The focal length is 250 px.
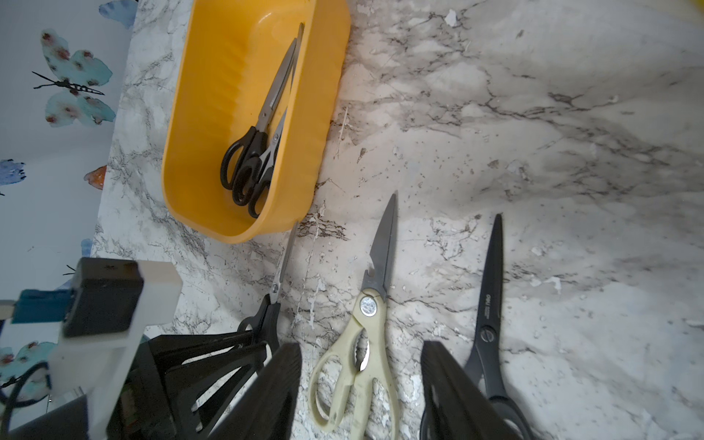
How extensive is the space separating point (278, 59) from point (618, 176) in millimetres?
305

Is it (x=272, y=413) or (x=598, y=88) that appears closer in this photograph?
(x=272, y=413)

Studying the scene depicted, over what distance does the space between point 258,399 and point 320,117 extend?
196 mm

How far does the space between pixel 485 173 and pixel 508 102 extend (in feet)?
0.157

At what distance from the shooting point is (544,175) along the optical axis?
0.526 ft

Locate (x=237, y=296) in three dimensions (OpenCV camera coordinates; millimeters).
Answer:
(-135, 85, 286)

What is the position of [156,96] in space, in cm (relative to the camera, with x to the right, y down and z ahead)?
(-32.2, -18.6, 40.3)

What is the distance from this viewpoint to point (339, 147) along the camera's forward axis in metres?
0.235

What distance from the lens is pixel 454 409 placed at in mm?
67

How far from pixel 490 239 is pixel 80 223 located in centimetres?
75.7

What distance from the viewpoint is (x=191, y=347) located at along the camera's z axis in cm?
18.5

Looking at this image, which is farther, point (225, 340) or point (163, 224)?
point (163, 224)

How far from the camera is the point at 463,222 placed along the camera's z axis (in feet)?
0.593

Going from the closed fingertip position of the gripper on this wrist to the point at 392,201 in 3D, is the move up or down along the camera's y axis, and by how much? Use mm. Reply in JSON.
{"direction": "up", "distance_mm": 63}

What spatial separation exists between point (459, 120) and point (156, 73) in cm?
48.8

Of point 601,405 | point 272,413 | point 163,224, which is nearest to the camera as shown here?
point 272,413

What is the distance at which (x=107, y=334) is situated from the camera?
125 mm

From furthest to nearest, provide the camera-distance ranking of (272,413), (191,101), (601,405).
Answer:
(191,101), (601,405), (272,413)

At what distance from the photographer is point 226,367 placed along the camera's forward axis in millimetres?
182

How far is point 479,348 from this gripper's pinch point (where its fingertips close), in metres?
0.114

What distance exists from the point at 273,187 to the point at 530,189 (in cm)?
17.6

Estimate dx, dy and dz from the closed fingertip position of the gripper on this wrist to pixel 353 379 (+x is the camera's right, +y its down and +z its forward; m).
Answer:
(0.000, 0.074, 0.110)

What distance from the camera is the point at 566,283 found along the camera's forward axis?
0.152 m

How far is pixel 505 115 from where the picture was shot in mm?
173

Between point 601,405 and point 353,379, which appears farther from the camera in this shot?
point 353,379

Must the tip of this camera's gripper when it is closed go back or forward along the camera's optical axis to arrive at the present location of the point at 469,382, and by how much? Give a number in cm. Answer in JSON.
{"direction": "back", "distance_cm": 2.3}

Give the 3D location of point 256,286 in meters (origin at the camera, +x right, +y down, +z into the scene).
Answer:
(-0.107, 0.070, 0.274)
